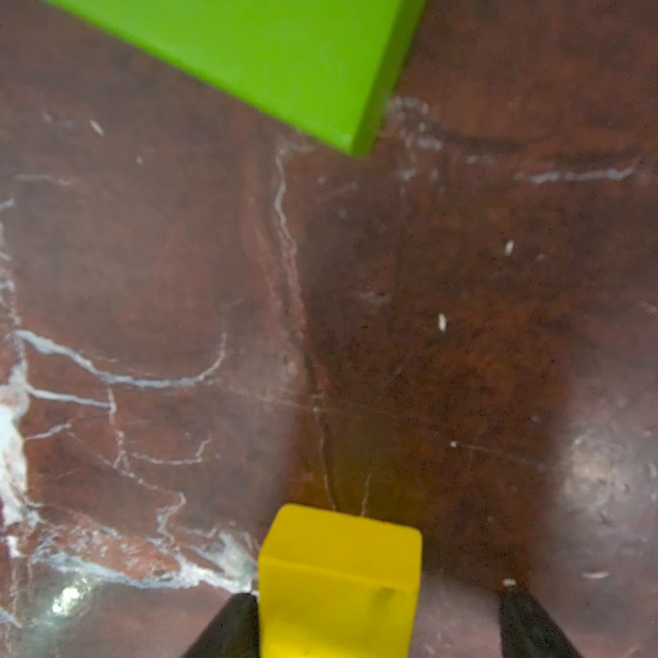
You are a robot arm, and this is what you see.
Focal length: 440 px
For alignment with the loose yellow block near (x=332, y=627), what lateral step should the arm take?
My estimate is 0.9cm left.

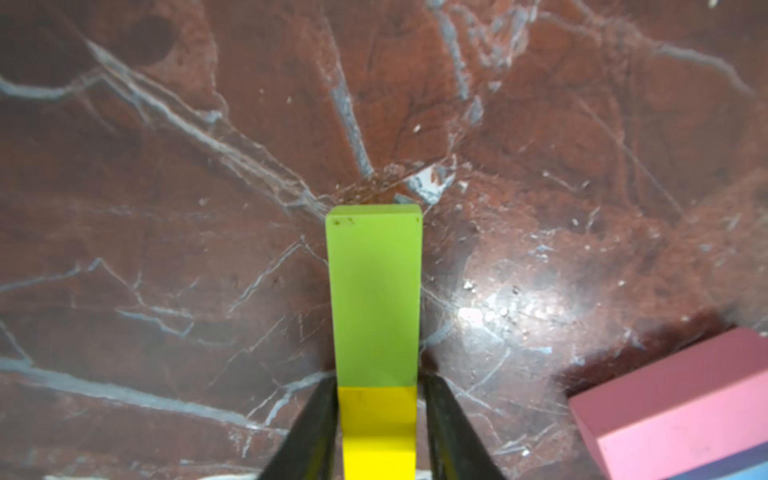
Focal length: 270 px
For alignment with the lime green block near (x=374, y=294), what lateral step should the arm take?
My estimate is 0.2cm left.

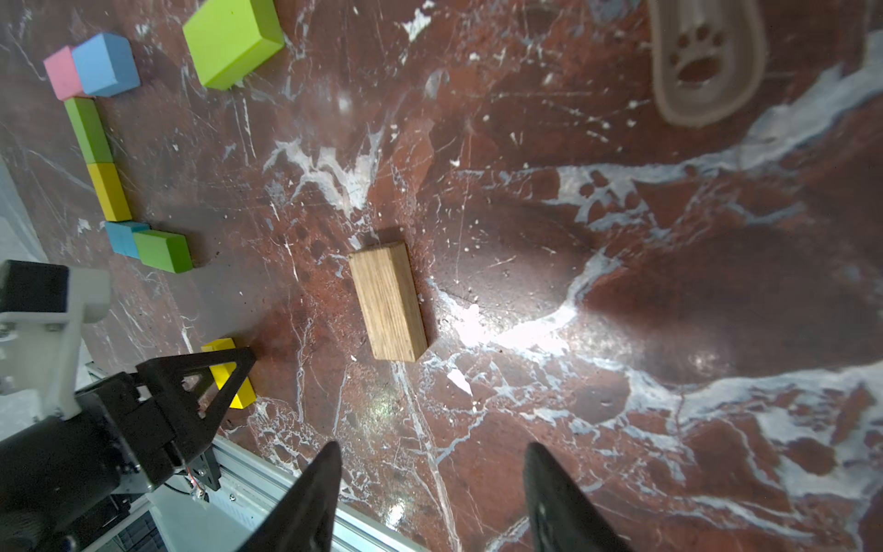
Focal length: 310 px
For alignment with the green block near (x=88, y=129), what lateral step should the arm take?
My estimate is 31.0cm left.

